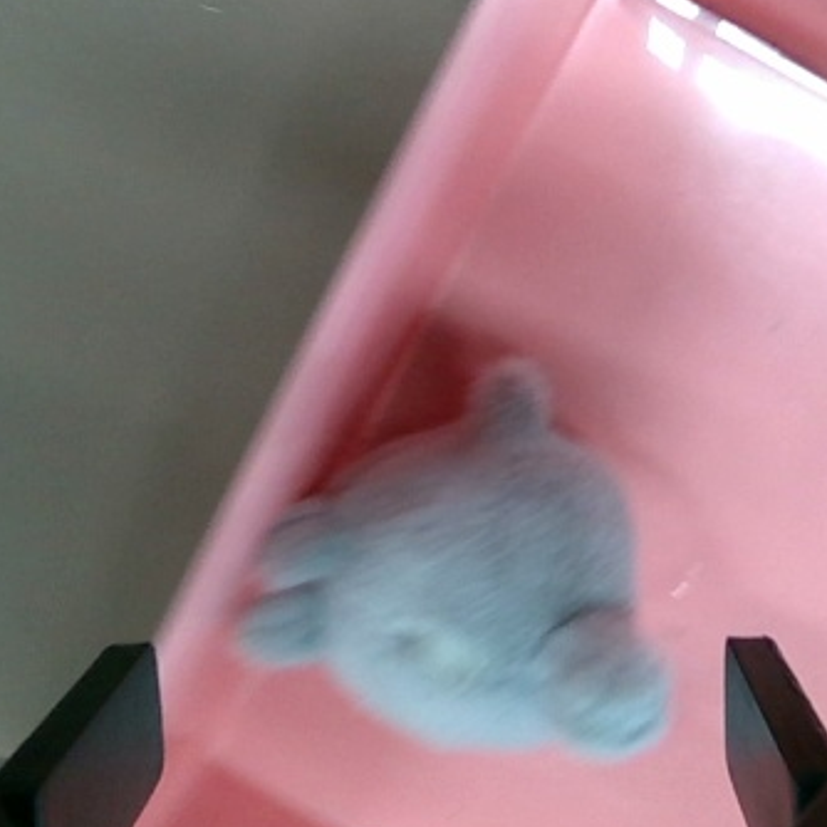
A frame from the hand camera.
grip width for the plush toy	0.08 metres
